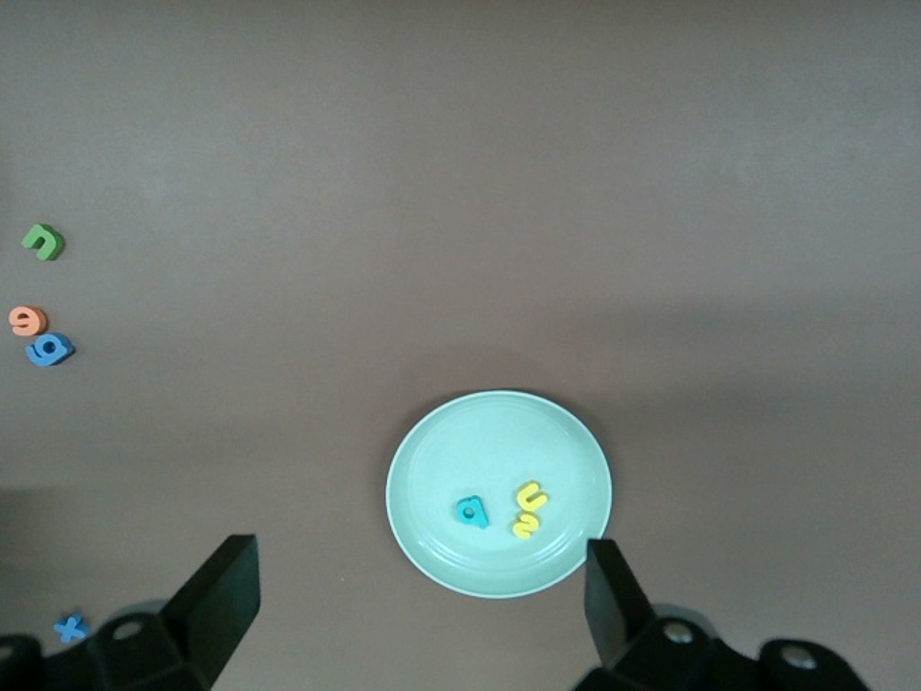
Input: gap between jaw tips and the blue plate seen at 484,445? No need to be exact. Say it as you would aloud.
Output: thirty-four centimetres
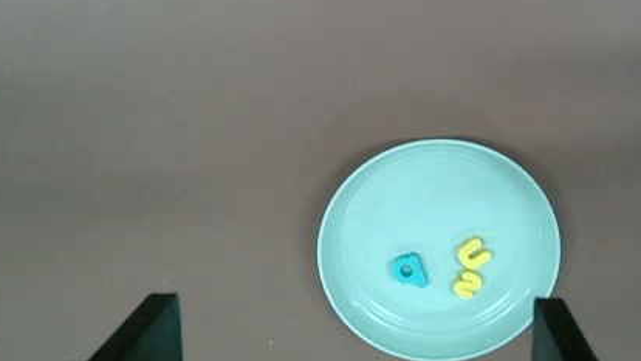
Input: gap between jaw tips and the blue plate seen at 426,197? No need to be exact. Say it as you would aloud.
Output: thirty-four centimetres
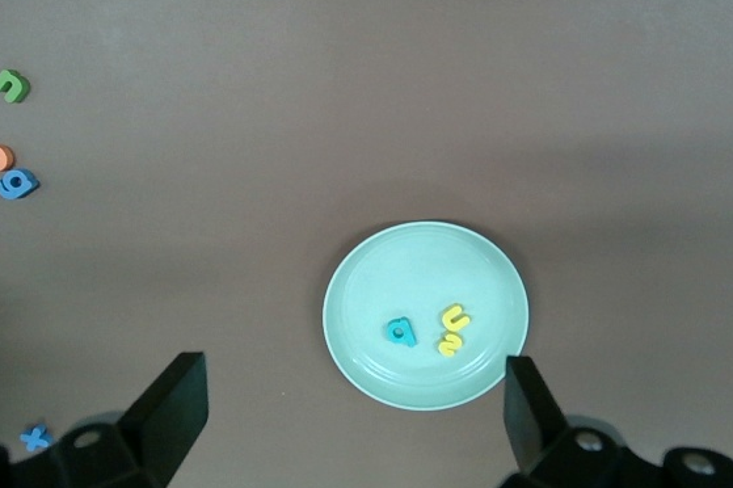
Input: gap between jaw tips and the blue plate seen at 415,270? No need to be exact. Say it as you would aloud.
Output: thirty-four centimetres
